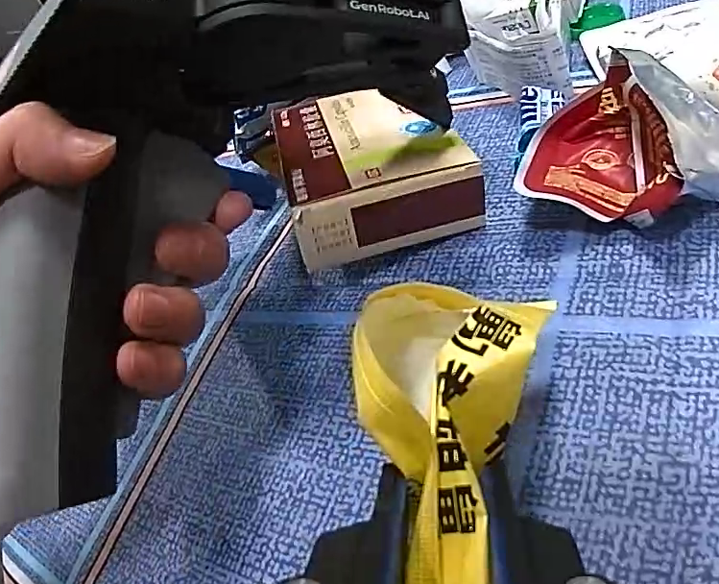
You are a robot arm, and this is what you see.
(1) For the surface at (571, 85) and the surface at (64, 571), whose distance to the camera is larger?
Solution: The surface at (571, 85).
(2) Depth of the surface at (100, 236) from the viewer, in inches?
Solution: Approx. 5.5 inches.
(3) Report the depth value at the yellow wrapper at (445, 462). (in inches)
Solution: Approx. 4.2 inches.
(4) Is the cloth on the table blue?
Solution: Yes, it's blue.
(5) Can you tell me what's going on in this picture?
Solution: A gripper holds a yellow wrapper over a patterned tablecloth, with a hand on a black and grey device at the left and a cardboard box, a red packet and other packaging behind.
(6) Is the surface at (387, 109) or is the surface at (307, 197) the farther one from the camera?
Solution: The surface at (387, 109).
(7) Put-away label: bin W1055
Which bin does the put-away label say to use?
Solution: The label says bin W1055.
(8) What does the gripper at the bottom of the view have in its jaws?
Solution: It is holding a yellow wrapper with black characters printed on it.
